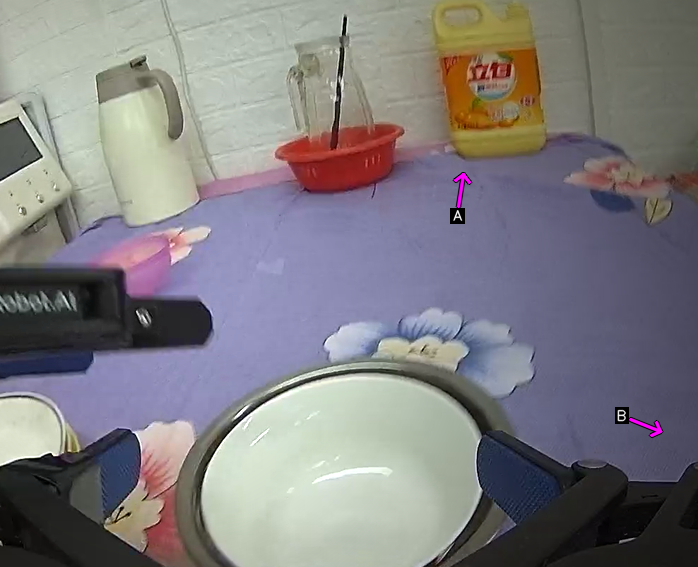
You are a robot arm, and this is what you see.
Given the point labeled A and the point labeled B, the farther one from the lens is the point labeled A.
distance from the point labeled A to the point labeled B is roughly 20in
